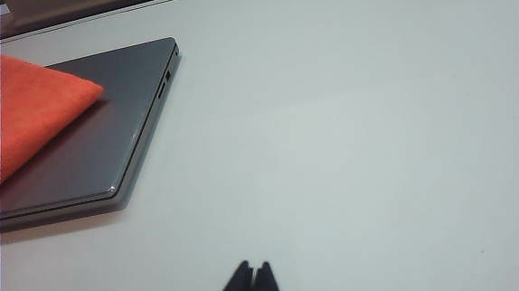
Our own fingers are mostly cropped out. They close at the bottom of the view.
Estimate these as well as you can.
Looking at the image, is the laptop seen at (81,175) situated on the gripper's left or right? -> Left, judging by the image.
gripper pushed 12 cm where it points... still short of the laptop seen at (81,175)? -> Yes.
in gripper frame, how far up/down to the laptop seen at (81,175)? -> Move 11.0 cm down.
